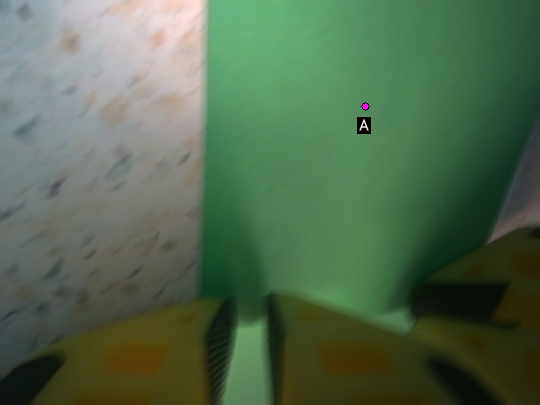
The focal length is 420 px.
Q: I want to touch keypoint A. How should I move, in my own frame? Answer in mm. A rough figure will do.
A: right 25, up 43 and forward 16
